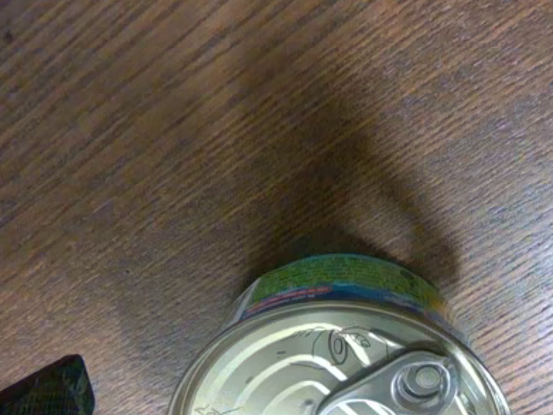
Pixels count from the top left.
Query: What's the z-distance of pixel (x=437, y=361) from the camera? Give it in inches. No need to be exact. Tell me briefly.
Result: It's 3 in away.
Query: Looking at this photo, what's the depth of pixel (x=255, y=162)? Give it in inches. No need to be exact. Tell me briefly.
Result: It's 5 in away.
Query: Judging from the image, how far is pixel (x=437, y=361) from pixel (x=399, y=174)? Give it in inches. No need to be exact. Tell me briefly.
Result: approx 2 in
